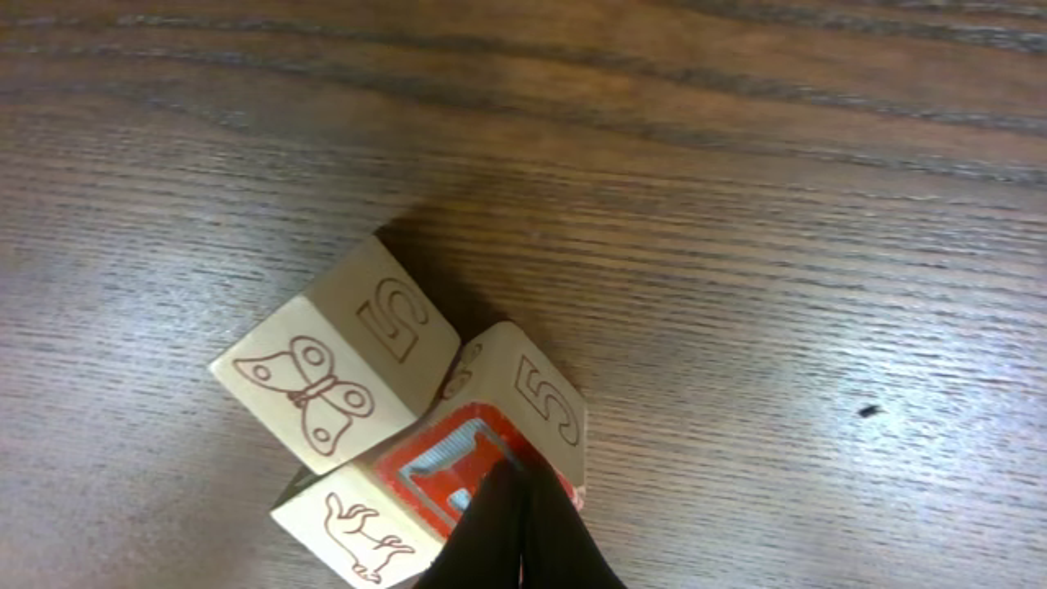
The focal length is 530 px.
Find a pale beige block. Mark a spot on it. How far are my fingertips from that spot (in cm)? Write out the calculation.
Where the fingertips would meet: at (517, 488), depth ≈ 9.5 cm
Pale beige block: at (507, 377), depth ≈ 10.1 cm
Forward = object depth - fingertip depth = 10.1 - 9.5 = 0.6 cm
Right of the fingertips ≈ -0.2 cm
Down from the fingertips ≈ -1.9 cm
Total distance = √(forward² + right² + down²) = √(0.6² + (-0.2)² + (-1.9)²) = 2.0 cm
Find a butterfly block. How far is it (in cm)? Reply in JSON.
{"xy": [332, 370], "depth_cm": 9.1}
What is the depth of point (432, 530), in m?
0.102
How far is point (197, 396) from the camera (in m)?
0.142
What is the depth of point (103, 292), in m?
0.131
